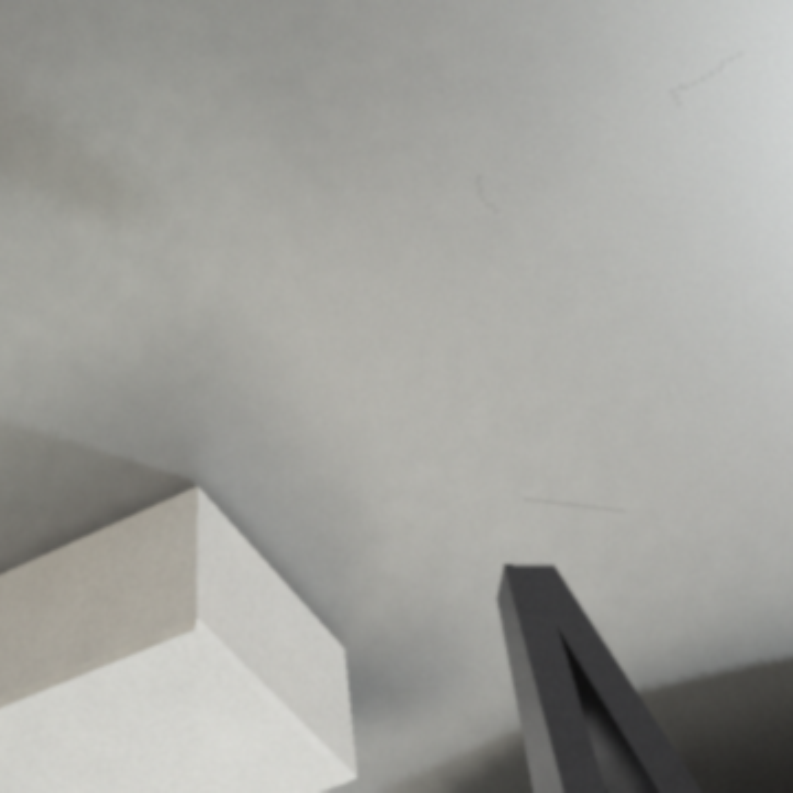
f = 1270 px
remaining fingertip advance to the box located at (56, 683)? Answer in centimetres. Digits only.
1.2
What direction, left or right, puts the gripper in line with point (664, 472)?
right
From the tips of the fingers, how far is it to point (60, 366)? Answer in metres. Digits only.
0.031
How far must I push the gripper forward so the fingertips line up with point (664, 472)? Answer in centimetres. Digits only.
3.2
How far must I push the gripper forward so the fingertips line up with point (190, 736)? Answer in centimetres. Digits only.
1.2
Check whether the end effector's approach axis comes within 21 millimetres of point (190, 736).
no
